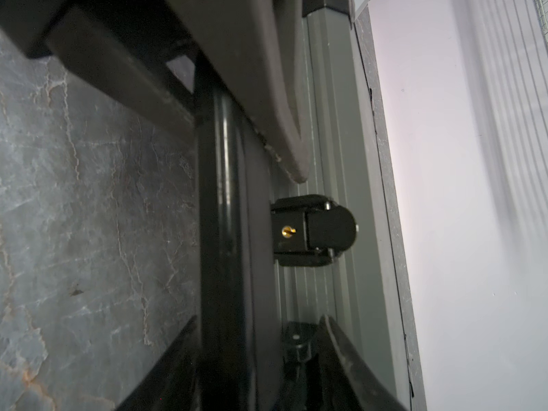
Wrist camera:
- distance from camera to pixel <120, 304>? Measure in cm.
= 16.9
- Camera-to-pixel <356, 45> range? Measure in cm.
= 13.9
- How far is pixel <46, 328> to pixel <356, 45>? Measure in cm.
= 25.5
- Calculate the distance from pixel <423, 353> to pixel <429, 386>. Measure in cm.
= 5.9
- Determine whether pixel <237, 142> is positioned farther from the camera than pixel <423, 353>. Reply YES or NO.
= NO.
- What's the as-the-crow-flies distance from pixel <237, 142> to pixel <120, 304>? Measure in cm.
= 17.3
